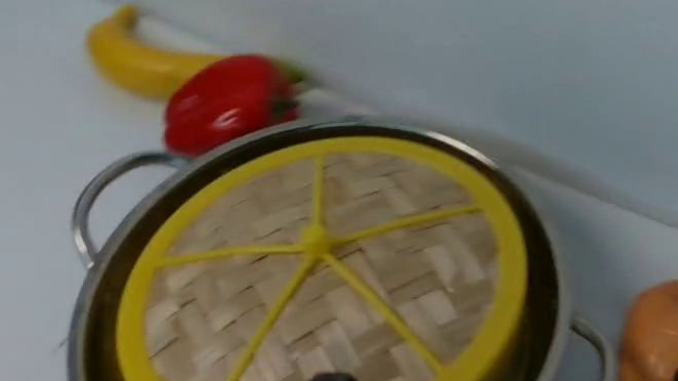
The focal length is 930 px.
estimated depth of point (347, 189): 558 mm.
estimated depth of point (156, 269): 536 mm.
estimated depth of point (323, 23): 727 mm.
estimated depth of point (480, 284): 504 mm.
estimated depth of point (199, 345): 491 mm.
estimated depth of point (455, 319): 490 mm.
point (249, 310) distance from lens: 502 mm.
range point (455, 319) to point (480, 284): 27 mm.
